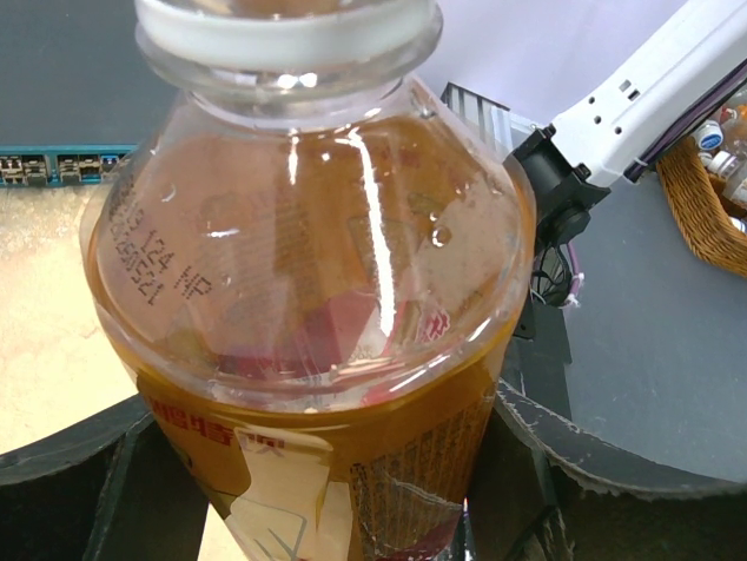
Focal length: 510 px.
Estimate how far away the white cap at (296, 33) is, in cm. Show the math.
Actual size ≈ 3.4 cm
Endpoints: (145, 33), (421, 33)
Size in the image = 421 − 145 = 276 px
Distance = focal length × actual size ÷ size in the image = 510 × 3.4 ÷ 276 = 6.3 cm
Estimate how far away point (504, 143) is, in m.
0.693
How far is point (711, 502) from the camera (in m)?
0.042
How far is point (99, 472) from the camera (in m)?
0.074
